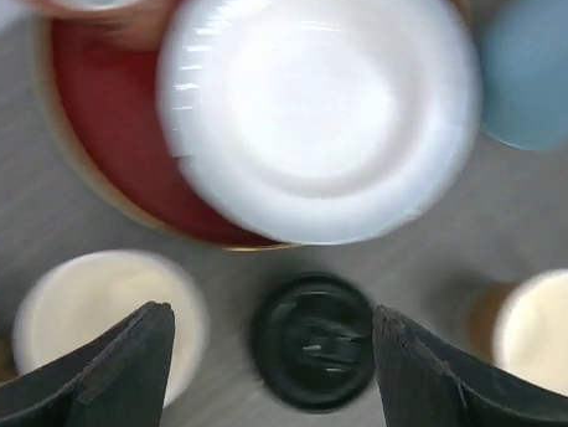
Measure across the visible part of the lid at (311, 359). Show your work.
True span ≈ 8.3 cm
Endpoints: (308, 275), (314, 411)
Span in pixels = √((314 - 308)² + (411 - 275)²) = 136 px
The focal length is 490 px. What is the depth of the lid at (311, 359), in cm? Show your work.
Distance from the camera = focal length · true span / span in pixels = 490 · 8.3 / 136 = 29.9 cm
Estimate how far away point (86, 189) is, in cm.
36.1
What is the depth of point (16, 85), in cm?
35.9
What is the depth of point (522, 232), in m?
0.374
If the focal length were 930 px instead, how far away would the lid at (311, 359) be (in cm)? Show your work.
Distance from the camera = focal length · true span / span in pixels = 930 · 8.3 / 136 = 56.8 cm
